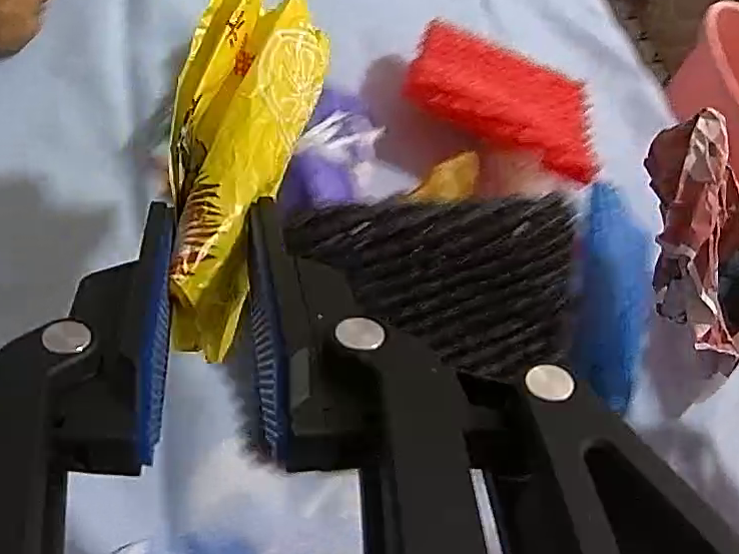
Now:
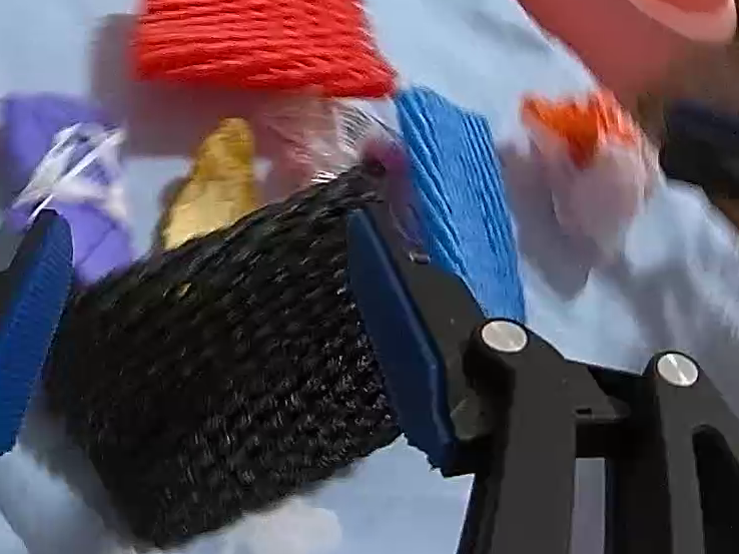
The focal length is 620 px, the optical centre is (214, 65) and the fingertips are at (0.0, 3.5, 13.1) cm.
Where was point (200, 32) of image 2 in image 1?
[461, 79]
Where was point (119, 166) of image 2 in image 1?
[371, 153]
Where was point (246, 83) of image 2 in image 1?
[486, 130]
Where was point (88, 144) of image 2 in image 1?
[351, 130]
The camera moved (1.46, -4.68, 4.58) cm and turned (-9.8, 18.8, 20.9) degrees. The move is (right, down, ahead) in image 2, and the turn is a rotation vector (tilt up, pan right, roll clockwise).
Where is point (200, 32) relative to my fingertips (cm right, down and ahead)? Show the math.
Same point in image 1: (461, 79)
Lens distortion: small
Without the rotation = (461, 79) rotated by (9.8, -18.8, -20.9) degrees = (223, -73)
Parallax in y = -73 - 32 = -105 px
Pixels from centre = -73 - 65 = -138 px
Depth = (focal length × move down - pixels from centre × move ahead) / parallax = (620 × (-4.68) - (-138) × 4.58) / (-105) = (-2901.6 - (-632.04)) / (-105) = -2269.56 / (-105) = 21.6 cm
Right of the camera = (x - centre x) × depth / focal length = (200 - 214) × 21.6 / 620 = -0.5 cm
Down from the camera = (y - centre y) × depth / focal length = (32 - 65) × 21.6 / 620 = -1.1 cm
From the fingertips = (right, down, depth) - fingertips = (-0.5, -1.1, 21.6) - (0.0, 3.5, 13.1) = (-0.5, -4.6, 8.5) cm
Between the fingers? no
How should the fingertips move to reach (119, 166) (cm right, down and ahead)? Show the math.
Same point in image 1: (371, 153)
Lens distortion: small
Without the rotation = (371, 153) rotated by (9.8, -18.8, -20.9) degrees = (169, 23)
Parallax in y = 23 - 166 = -143 px
Pixels from centre = 23 - 65 = -42 px
Depth = (focal length × move down - pixels from centre × move ahead) / parallax = (620 × (-4.68) - (-42) × 4.58) / (-143) = (-2901.6 - (-192.36)) / (-143) = -2709.24 / (-143) = 18.9 cm
Right of the camera = (x - centre x) × depth / focal length = (119 - 214) × 18.9 / 620 = -2.9 cm
Down from the camera = (y - centre y) × depth / focal length = (166 - 65) × 18.9 / 620 = 3.1 cm
From the fingertips = (right, down, depth) - fingertips = (-2.9, 3.1, 18.9) - (0.0, 3.5, 13.1) = (-2.9, -0.4, 5.8) cm
Between the fingers? no
